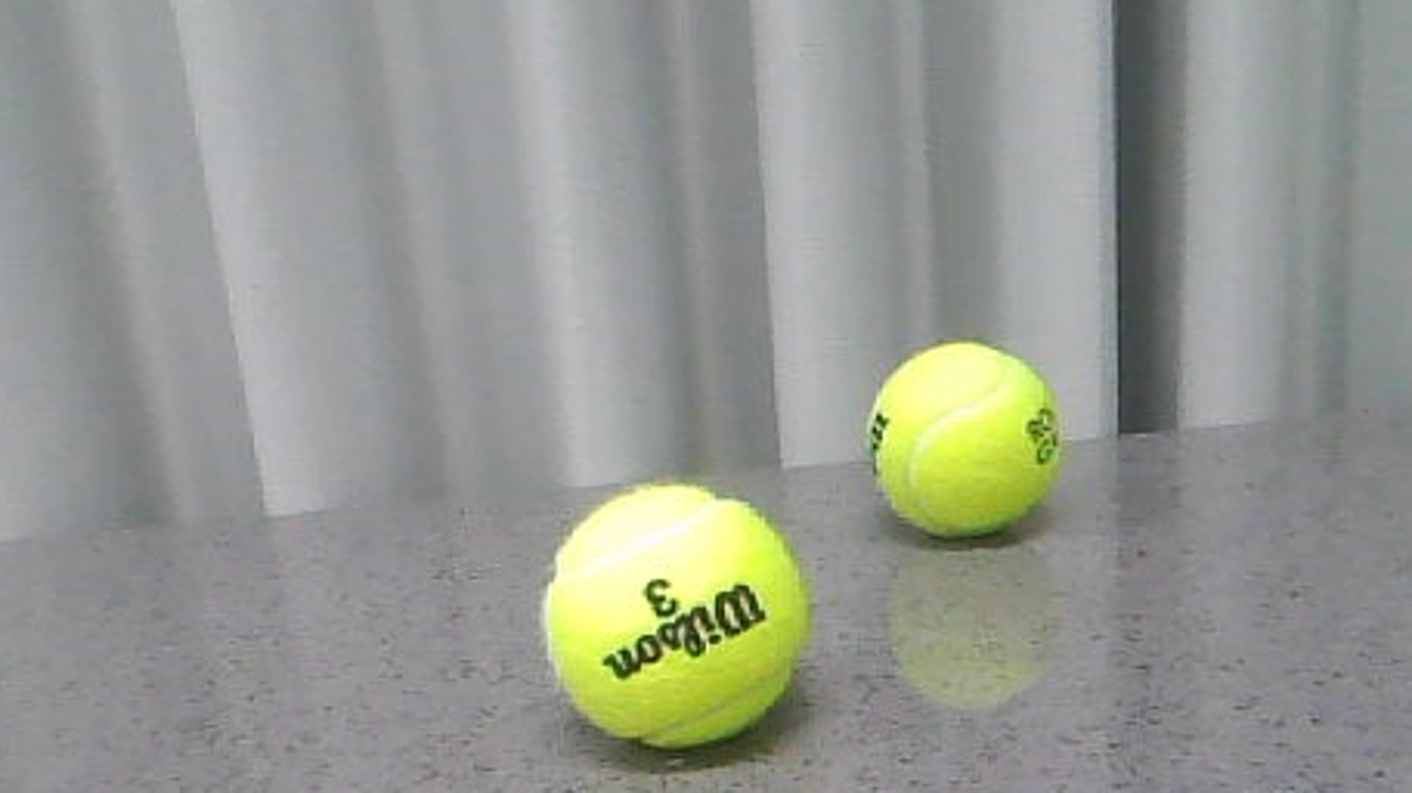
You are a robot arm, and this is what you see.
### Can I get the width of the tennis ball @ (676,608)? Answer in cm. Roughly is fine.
Roughly 7 cm.

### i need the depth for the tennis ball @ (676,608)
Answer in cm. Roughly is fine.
Roughly 37 cm.

